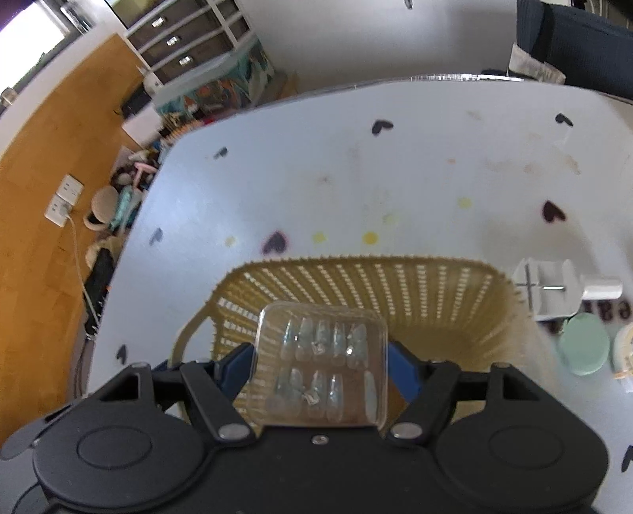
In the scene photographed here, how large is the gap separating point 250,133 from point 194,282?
0.251 metres

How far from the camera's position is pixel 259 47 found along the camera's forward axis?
0.813 m

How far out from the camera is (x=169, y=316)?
12.50 inches

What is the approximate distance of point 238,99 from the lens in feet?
2.520

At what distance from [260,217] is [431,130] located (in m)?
0.228

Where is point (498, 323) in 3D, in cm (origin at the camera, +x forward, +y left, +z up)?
(15.2, -10.5, -2.9)

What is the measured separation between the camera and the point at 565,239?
0.203 meters

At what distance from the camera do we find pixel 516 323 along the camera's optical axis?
128 mm

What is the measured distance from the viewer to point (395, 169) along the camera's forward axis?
0.970 feet

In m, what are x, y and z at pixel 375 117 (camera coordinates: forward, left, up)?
(0.339, -0.069, 0.205)

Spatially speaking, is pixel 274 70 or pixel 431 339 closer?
pixel 431 339

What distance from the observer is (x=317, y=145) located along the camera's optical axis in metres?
0.349

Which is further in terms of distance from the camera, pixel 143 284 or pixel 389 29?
pixel 389 29

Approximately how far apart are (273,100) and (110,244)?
0.701 m

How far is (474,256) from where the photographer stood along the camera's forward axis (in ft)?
0.758

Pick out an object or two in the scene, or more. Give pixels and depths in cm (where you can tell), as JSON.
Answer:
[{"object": "wicker basket", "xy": [356, 277], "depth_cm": 17.5}, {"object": "clear nail-tip case", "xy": [323, 362]}]

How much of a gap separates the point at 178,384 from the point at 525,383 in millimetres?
107

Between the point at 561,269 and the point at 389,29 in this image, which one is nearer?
the point at 561,269
